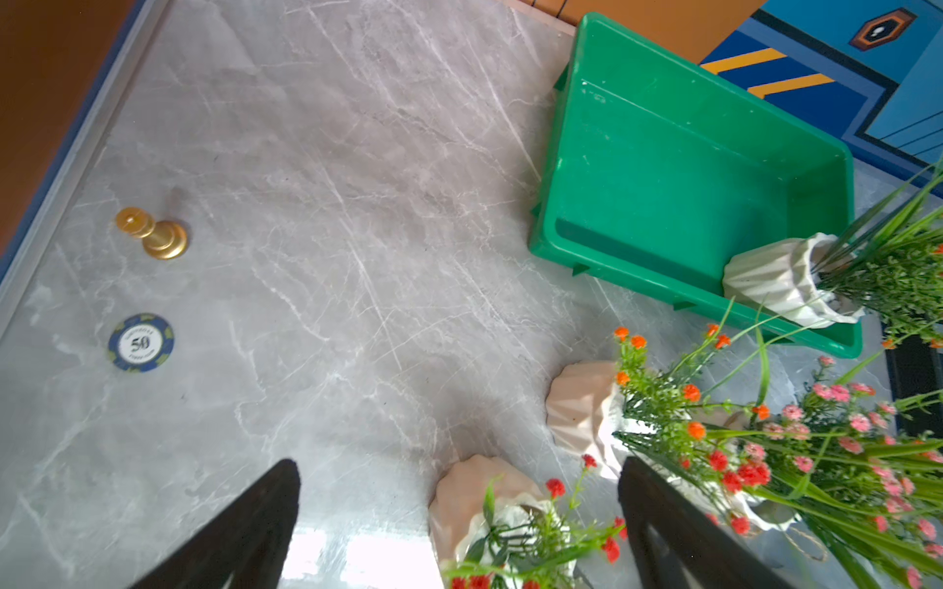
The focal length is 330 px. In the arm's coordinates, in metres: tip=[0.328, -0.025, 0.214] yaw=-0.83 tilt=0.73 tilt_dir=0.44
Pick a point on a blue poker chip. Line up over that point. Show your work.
Blue poker chip: pixel (142, 336)
Where the gripper would land: (403, 405)
Offset right in the image ≈ -0.194 m
Offset up in the image ≈ 0.052 m
Image right, in the arm's axes = (cos(yaw), sin(yaw)) = (cos(-0.83), sin(-0.83)) = (0.675, -0.738)
Image up, in the arm's axes = (-sin(yaw), cos(yaw)) = (0.738, 0.675)
Move = offset right × image right + offset up × image up = -0.194 × (0.675, -0.738) + 0.052 × (0.738, 0.675) = (-0.093, 0.178) m
Target = tip + move = (0.328, -0.025) + (-0.093, 0.178) = (0.235, 0.153) m
Length of the move = √((-0.093)² + 0.178²) = 0.201 m
Lined up before moving (within 0.02 m)? 0.201 ≥ 0.02, so no
